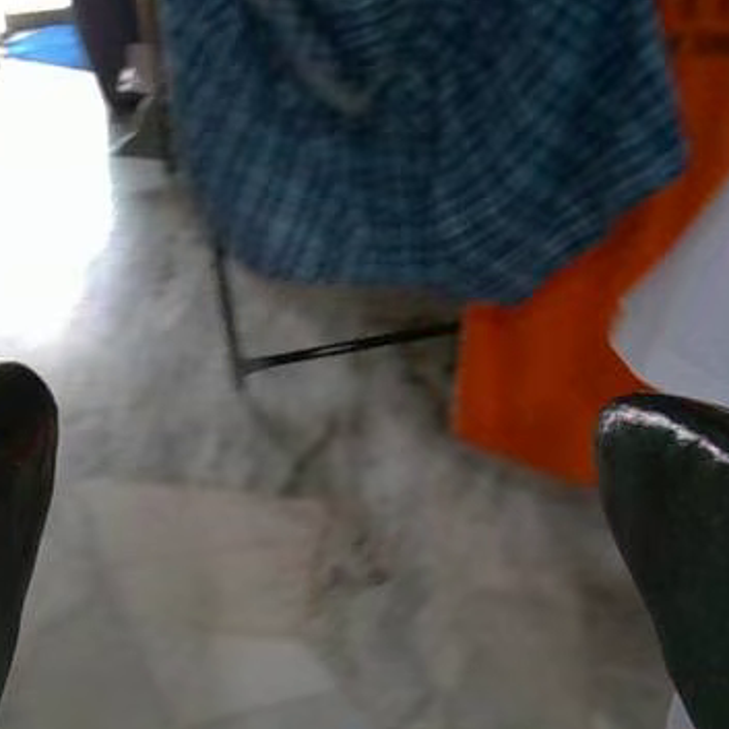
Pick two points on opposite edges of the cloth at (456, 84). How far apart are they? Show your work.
True span ≈ 39.1 cm
Edge pixels: (174, 84), (668, 84)
Apparent span = 668 − 174 = 494 px
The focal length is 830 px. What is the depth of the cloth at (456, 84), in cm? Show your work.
Distance = focal length × true span / apparent span = 830 × 39.1 / 494 = 65.7 cm
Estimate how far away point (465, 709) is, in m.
0.825
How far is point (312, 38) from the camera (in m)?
0.662
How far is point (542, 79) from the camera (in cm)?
58.3
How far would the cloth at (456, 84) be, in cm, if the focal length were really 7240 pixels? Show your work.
Distance = focal length × true span / apparent span = 7240 × 39.1 / 494 = 573.0 cm
